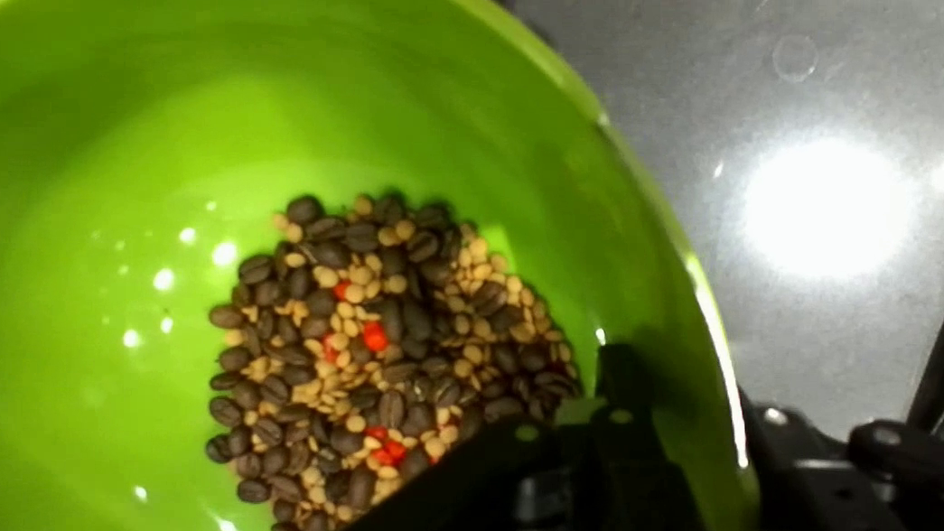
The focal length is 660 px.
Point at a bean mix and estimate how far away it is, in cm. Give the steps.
Location: (381, 377)
Edges: (215, 421), (506, 264)
Span in pixels = sqrt((506 - 215)**2 + (421 - 264)**2) = 331 px
True span ~ 10.0 cm
Distance = focal length * true span / span in pixels = 660 * 10.0 / 331 = 19.9 cm
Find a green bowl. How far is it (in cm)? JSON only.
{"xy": [100, 403], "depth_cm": 18.4}
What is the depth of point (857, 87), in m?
0.190
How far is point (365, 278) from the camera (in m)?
0.191
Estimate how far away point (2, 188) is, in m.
0.145
